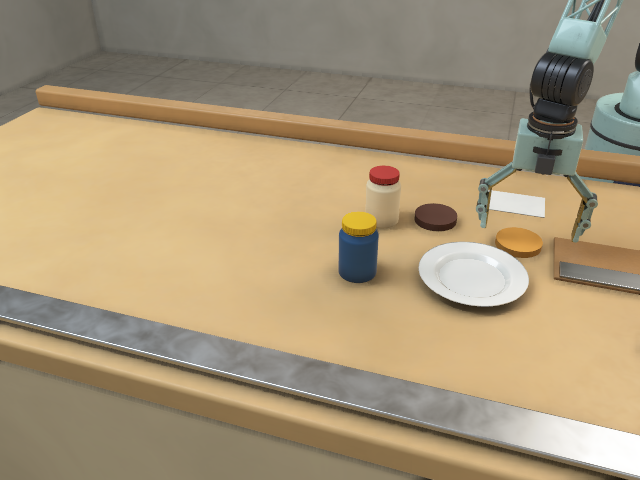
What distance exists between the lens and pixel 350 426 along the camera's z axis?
908 mm

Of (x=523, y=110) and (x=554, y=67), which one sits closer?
(x=554, y=67)

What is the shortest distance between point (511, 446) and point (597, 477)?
0.121 metres

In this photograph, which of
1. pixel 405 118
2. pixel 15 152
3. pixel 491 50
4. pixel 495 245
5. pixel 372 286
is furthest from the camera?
pixel 491 50

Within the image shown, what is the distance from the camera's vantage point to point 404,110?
4.452 meters

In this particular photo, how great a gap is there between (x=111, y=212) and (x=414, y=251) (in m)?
0.743

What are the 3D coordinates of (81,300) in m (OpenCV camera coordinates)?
(-0.472, 0.120, 1.167)

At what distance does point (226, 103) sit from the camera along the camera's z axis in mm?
4597

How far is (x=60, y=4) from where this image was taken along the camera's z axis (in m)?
5.214

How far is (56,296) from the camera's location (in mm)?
1178

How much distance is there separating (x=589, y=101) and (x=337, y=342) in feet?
14.031

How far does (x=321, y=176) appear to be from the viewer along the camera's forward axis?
63.20 inches

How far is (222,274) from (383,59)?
13.604ft

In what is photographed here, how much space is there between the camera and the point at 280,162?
167.9cm

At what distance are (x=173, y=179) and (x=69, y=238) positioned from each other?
340 mm

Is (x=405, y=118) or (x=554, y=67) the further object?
(x=405, y=118)

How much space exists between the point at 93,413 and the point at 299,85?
13.696 ft

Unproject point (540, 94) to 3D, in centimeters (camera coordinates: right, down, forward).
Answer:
(41.2, -27.2, 110.1)

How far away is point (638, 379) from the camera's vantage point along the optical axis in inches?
38.77

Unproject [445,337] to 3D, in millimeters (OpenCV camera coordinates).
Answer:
(228, 177, 1072)

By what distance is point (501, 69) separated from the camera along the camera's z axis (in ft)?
15.518

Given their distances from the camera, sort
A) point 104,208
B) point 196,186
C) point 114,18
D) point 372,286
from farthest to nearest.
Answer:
point 114,18
point 196,186
point 104,208
point 372,286

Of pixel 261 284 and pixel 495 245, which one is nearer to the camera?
pixel 261 284
